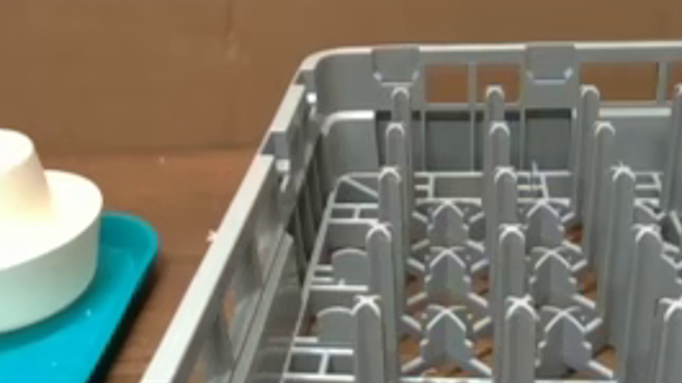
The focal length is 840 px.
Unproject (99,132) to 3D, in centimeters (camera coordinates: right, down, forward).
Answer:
(-18.9, -4.7, 66.0)

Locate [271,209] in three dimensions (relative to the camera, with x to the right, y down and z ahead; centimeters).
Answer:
(-2.8, 0.7, 34.2)

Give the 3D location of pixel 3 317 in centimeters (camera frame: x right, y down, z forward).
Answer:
(-17.0, 6.4, 43.0)

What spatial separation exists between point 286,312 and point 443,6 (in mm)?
300

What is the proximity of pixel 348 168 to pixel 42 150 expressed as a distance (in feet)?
0.97

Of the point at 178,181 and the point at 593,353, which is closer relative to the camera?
the point at 593,353

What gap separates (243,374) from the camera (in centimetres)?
30.2

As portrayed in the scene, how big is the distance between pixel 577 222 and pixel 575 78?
8.4 centimetres

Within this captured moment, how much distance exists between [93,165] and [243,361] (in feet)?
1.24

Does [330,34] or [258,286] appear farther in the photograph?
[330,34]

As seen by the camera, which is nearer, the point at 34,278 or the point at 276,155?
the point at 276,155

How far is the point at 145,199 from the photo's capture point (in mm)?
585

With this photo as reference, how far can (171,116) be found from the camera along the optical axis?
647mm

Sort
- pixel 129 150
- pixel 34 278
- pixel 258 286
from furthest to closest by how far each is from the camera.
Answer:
pixel 129 150
pixel 34 278
pixel 258 286

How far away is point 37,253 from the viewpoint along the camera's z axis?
422mm

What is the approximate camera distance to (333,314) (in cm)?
40.3

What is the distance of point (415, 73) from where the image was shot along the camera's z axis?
484 millimetres

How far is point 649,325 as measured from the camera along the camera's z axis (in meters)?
0.33

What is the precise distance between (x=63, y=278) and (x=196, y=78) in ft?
0.77

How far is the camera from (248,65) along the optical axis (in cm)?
62.1

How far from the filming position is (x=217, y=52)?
0.62 metres

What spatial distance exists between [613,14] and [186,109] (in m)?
0.32

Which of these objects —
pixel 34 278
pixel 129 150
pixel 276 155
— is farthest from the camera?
pixel 129 150
